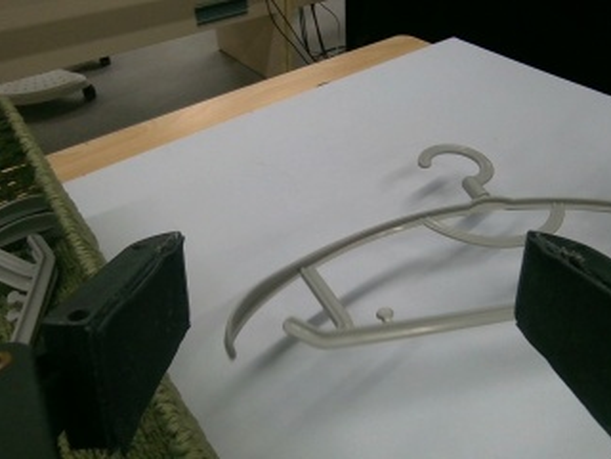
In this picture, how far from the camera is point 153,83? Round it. 1.81 meters
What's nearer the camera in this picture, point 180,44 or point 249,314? Point 249,314
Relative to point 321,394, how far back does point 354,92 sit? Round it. 0.28 meters
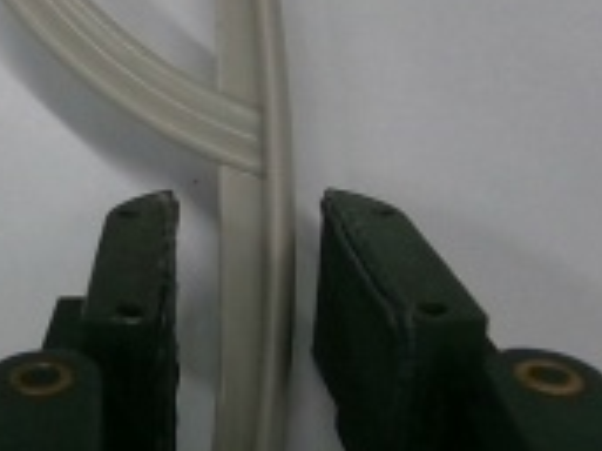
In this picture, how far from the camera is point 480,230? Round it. 0.11 meters
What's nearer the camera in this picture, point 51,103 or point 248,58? Point 248,58
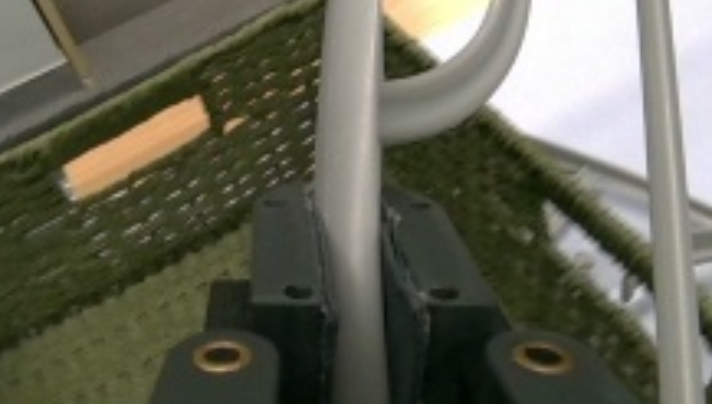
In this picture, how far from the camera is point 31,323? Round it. 0.36 meters
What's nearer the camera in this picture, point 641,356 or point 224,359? Point 224,359
